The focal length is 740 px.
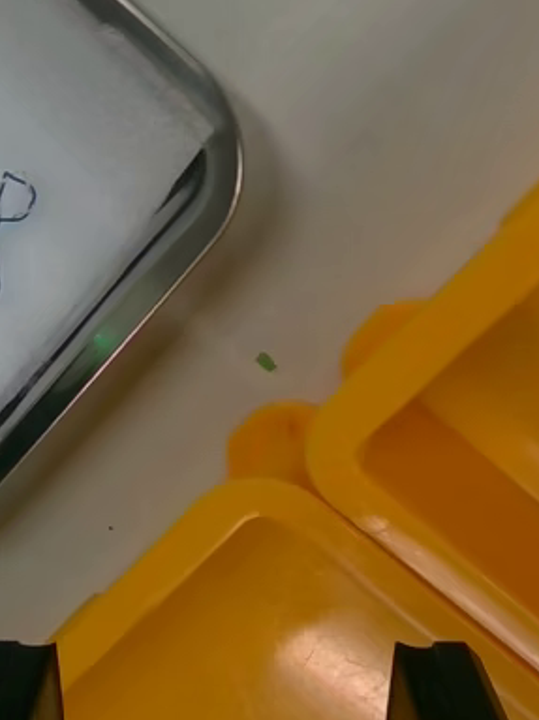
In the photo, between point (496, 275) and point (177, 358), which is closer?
point (496, 275)

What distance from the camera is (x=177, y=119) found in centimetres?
24.3

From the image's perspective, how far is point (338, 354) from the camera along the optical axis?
277 millimetres

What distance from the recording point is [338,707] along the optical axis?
344 millimetres

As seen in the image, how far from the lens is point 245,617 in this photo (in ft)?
1.09

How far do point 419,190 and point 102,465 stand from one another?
0.17 m

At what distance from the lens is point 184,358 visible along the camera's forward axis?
0.943 feet

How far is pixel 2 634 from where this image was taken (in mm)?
369

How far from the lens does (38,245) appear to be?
27.1 cm

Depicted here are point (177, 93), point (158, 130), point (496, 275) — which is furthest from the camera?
point (158, 130)

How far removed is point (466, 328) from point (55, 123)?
0.513 ft

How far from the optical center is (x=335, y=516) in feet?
0.74

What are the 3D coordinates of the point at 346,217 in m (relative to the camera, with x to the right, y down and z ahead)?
(0.026, -0.049, 0.255)

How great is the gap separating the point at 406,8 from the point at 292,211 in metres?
0.07

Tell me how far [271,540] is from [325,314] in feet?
0.33

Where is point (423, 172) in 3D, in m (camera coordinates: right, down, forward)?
(0.051, -0.063, 0.245)

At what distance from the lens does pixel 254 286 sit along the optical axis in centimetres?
27.1

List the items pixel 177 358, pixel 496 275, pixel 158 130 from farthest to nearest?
pixel 177 358
pixel 158 130
pixel 496 275

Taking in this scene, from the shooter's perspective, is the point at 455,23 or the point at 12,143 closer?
the point at 455,23

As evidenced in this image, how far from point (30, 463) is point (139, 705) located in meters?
0.14

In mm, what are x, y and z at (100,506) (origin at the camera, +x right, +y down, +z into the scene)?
(-74, 64, 325)

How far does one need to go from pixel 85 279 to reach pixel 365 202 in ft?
0.35

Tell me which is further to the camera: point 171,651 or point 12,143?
point 171,651
